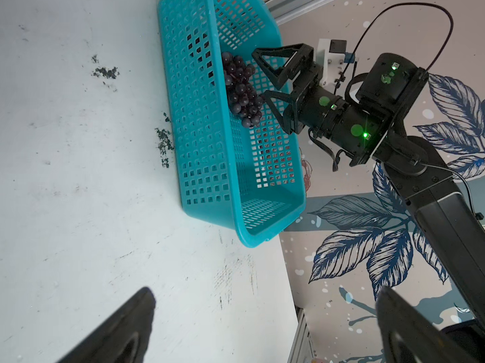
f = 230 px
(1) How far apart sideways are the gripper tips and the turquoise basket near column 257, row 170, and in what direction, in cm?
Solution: 1.4 left
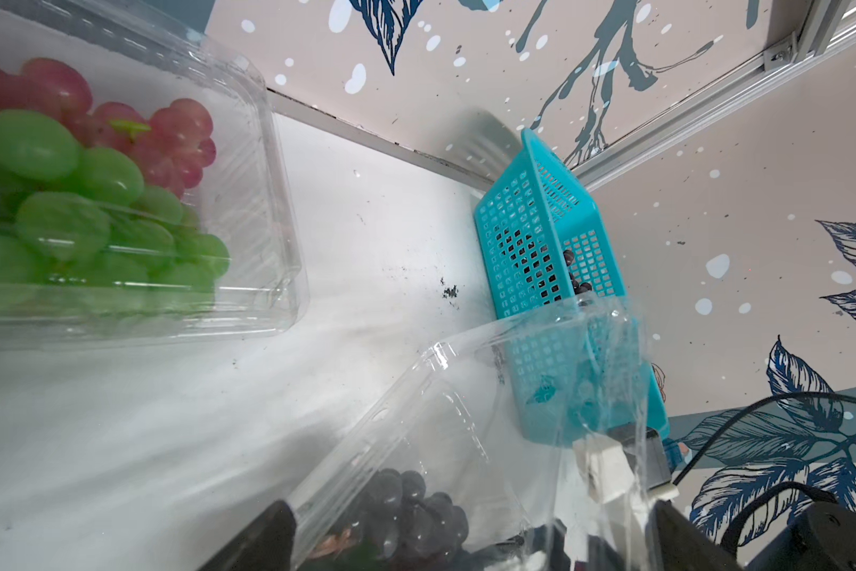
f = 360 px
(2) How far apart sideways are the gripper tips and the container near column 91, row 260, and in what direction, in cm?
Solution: 11.4 left
